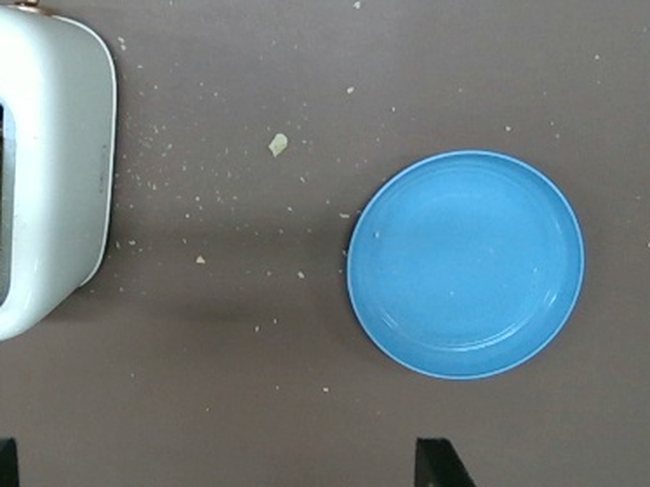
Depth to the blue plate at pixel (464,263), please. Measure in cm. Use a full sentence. From where the picture was taken, the blue plate at pixel (464,263) is about 59.7 centimeters away.
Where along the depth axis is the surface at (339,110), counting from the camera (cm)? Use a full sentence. The camera is separated from the surface at (339,110) by 56.5 centimeters.
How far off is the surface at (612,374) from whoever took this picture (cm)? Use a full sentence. The image puts the surface at (612,374) at a depth of 63.4 centimeters.
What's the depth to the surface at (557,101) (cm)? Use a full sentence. The estimated depth of the surface at (557,101) from the camera is 57.5 centimeters.
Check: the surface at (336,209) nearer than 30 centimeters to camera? No
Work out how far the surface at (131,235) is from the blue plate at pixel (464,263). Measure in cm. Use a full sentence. The vector from the surface at (131,235) to the blue plate at pixel (464,263) has a length of 29.1 centimeters.
